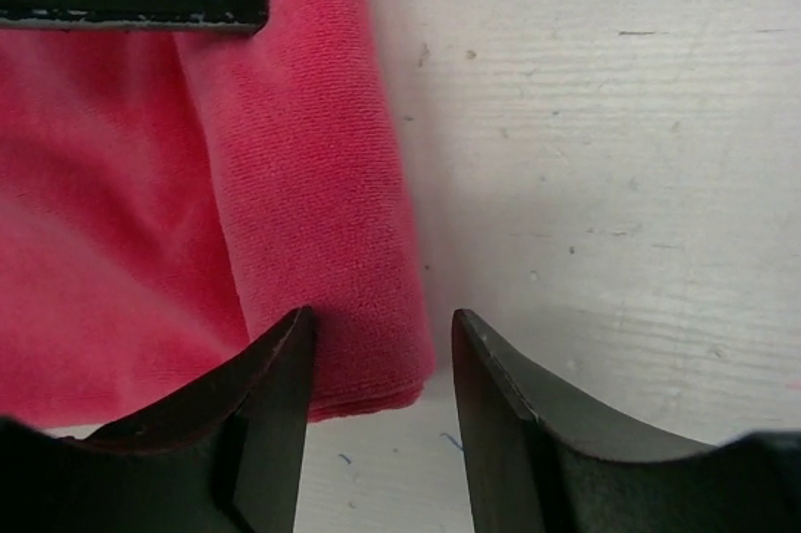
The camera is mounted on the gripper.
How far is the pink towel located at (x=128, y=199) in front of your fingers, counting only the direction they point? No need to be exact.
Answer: About 6 centimetres along the axis.
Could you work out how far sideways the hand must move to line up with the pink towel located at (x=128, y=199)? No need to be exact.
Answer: Best guess: 9 centimetres to the left.
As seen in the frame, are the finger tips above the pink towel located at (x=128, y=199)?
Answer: No.
